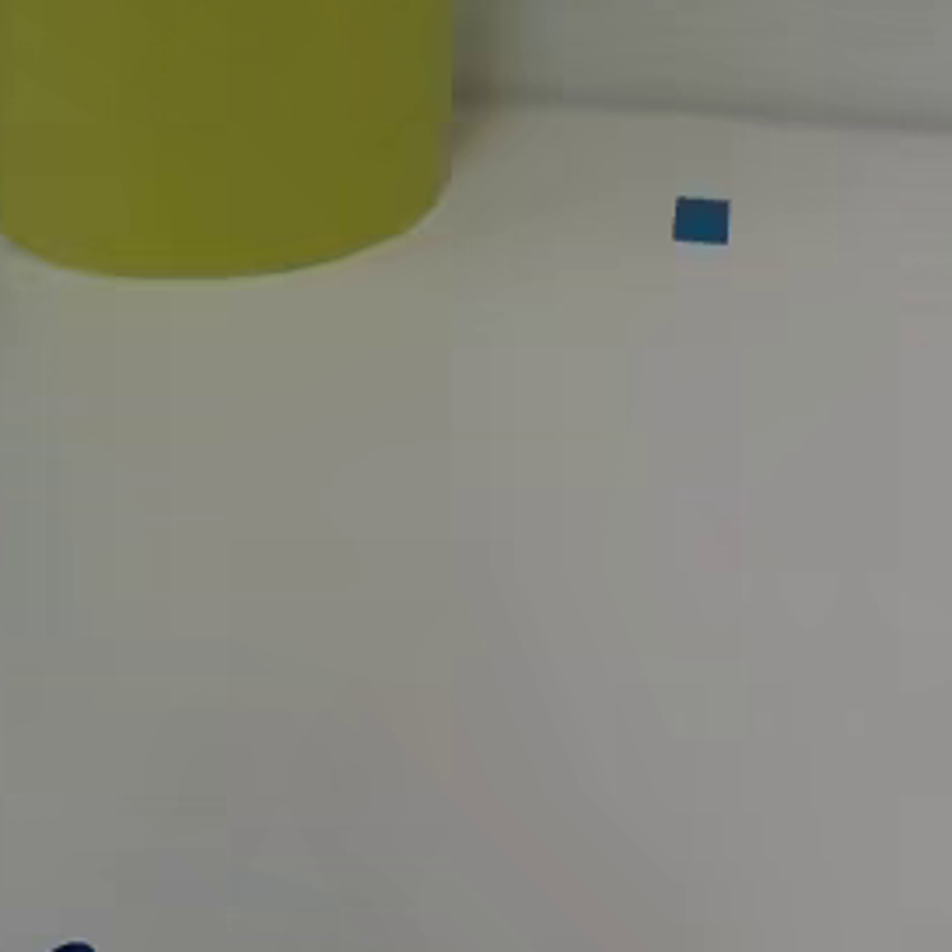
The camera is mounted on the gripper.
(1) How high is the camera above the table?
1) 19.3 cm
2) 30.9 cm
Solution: 1
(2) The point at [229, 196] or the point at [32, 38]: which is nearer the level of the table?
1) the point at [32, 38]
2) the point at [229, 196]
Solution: 2
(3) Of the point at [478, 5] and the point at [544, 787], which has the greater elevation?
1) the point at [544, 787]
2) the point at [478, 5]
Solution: 2
